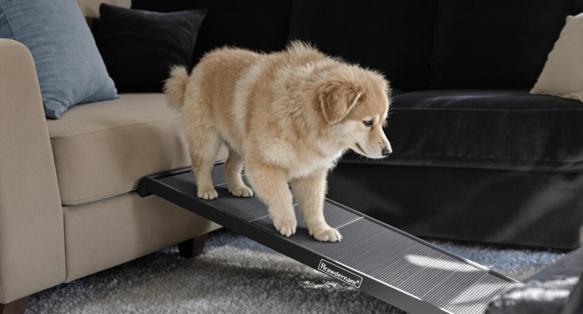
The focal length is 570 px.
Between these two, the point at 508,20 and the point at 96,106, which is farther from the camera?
the point at 508,20

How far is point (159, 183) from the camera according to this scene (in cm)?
194

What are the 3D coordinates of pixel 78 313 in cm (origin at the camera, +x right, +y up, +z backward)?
(-67, -49, -179)

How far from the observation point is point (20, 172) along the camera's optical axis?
62.5 inches

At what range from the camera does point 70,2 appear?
2.38 m

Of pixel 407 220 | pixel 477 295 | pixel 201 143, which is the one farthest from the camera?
pixel 407 220

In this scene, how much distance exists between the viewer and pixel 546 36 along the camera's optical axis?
8.75 feet

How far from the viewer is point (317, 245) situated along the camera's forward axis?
5.78 ft

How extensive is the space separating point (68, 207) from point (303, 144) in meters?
0.75

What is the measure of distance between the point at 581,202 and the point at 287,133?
1236mm

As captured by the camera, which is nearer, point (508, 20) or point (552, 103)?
point (552, 103)

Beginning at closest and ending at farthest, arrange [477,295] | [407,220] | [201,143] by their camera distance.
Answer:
[477,295], [201,143], [407,220]

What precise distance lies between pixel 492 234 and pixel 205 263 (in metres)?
1.16

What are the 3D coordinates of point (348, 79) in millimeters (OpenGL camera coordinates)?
(167, 228, -1666)

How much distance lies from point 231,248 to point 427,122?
96 centimetres

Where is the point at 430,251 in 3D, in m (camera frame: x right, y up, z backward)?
(0.46, -0.31, -1.88)

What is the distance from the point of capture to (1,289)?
62.9 inches

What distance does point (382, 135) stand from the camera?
171cm

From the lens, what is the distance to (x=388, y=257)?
178 centimetres

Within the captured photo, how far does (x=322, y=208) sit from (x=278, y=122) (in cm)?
39

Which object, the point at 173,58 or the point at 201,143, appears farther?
the point at 173,58

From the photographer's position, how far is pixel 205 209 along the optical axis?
1882 millimetres

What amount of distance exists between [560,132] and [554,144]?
1.9 inches
